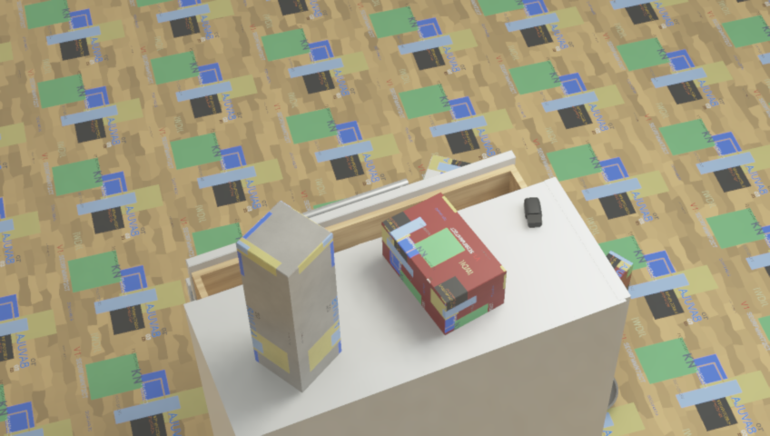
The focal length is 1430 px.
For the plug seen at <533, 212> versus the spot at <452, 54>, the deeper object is the spot at <452, 54>.
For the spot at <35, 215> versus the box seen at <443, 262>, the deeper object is the spot at <35, 215>.
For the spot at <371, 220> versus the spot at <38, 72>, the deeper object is the spot at <38, 72>.
